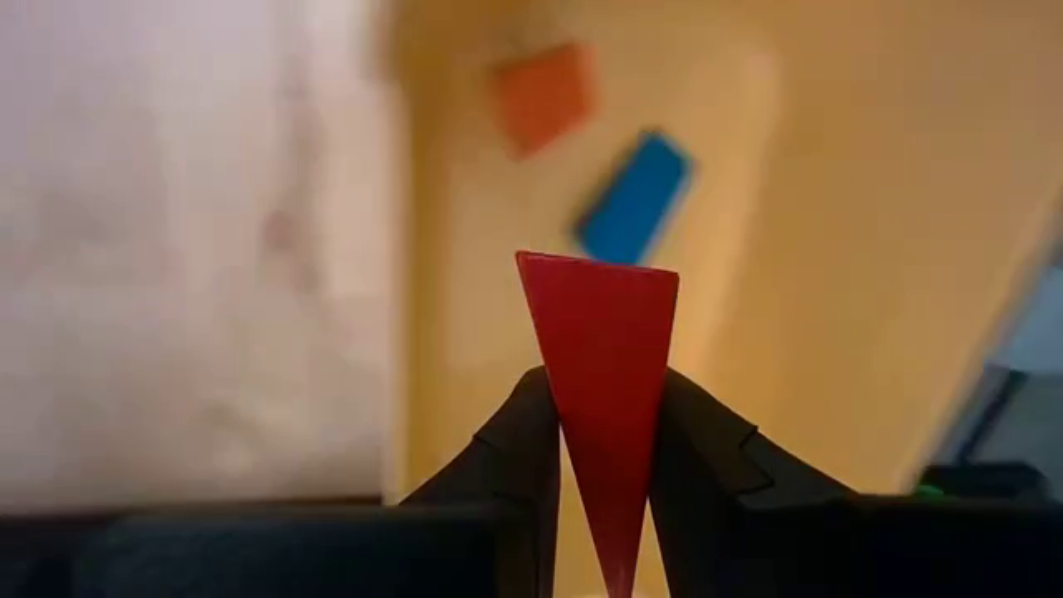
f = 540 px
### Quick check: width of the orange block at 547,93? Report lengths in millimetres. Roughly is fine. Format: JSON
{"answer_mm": 44}

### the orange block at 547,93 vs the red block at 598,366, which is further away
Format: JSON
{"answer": "orange block"}

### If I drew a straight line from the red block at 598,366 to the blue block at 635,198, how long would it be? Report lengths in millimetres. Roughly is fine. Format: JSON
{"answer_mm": 179}

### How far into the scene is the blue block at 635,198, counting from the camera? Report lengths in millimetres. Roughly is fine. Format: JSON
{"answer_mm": 245}

